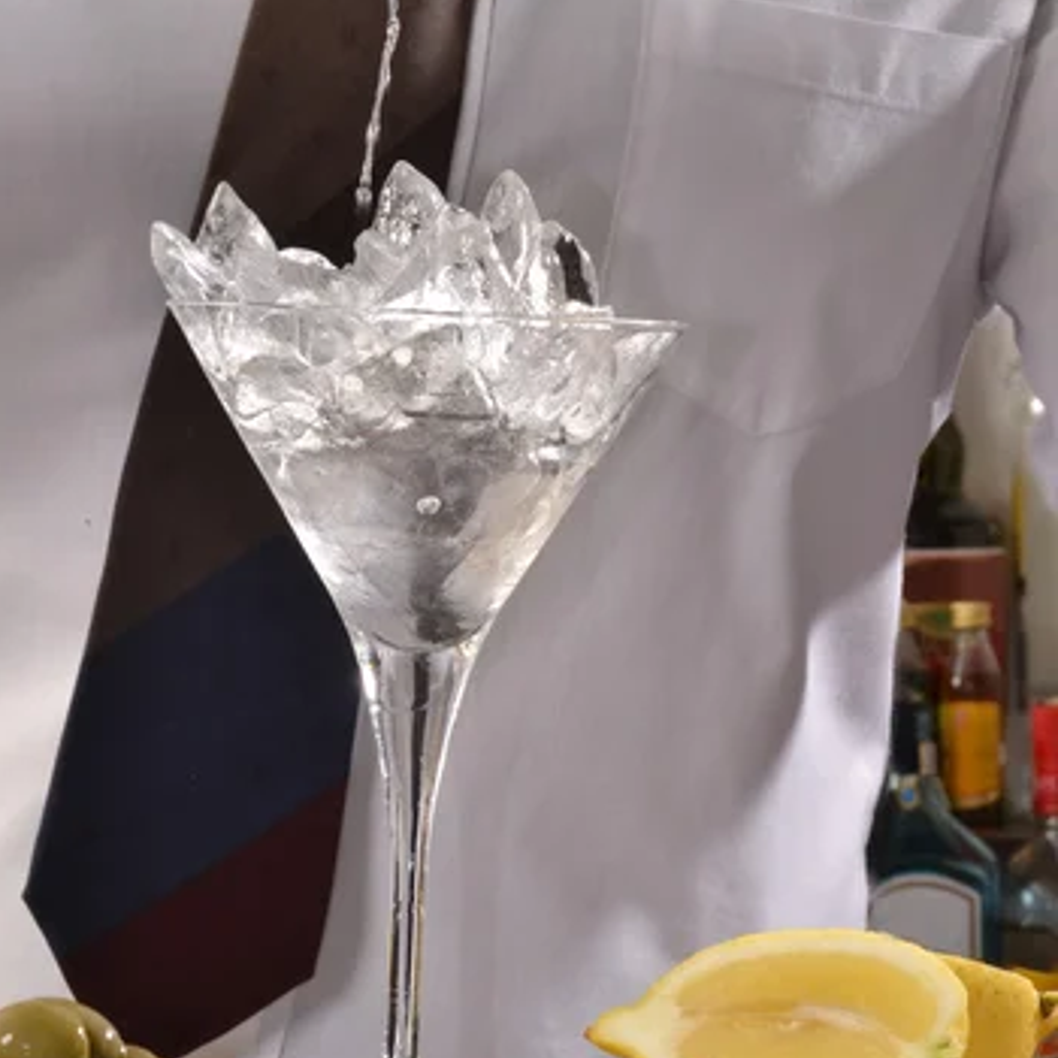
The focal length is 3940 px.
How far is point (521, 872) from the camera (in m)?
1.153
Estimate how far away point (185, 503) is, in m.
1.101
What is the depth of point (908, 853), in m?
1.542
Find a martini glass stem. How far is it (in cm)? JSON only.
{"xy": [409, 805], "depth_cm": 81.3}
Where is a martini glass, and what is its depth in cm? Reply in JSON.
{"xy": [415, 597], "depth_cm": 81.4}
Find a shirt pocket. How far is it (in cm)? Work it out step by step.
Location: (796, 194)
Opposite edges: (720, 412), (856, 19)
Span in the image = √((856 − 720)² + (412 − 19)²) = 416 px
Actual span ≈ 12.5 cm
Depth = focal length × actual span ÷ span in the image = 3940 × 12.5 ÷ 416 = 118.4 cm
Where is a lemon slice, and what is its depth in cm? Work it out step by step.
Location: (799, 1026)
Opposite edges: (590, 1029), (968, 1023)
Span in the image = √((968 − 590)² + (1029 − 1023)²) = 378 px
Actual span ≈ 7.3 cm
Depth = focal length × actual span ÷ span in the image = 3940 × 7.3 ÷ 378 = 76.1 cm
